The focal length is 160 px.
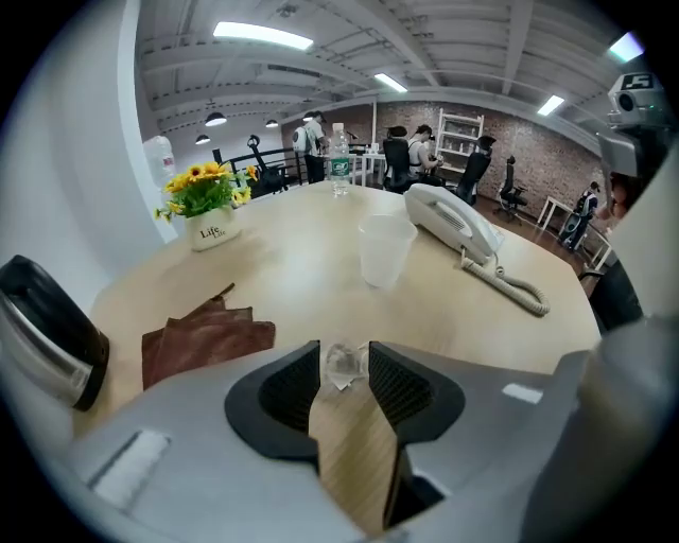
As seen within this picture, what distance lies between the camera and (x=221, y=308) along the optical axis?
173 mm

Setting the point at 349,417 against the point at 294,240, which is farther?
the point at 294,240

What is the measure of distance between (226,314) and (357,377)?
0.532ft

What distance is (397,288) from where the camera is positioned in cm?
20.0

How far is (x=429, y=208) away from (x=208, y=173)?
17.05 inches

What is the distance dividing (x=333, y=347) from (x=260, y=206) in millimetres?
497

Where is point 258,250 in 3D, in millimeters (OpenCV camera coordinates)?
(-153, -32, 273)

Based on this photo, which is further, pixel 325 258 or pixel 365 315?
pixel 325 258

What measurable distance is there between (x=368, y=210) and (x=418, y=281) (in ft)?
0.865

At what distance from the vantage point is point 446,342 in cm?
14.2

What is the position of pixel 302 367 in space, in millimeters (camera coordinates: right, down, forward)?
(-21, 53, 76)

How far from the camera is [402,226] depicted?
18.5 centimetres

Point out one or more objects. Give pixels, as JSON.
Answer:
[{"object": "clear plastic cup", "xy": [385, 249]}]

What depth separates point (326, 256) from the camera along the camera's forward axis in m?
0.257

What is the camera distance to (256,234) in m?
0.321

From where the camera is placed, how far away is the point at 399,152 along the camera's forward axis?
67.84 inches

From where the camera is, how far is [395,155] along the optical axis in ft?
5.807

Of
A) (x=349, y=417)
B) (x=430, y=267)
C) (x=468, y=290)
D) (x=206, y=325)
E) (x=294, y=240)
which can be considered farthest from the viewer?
(x=294, y=240)
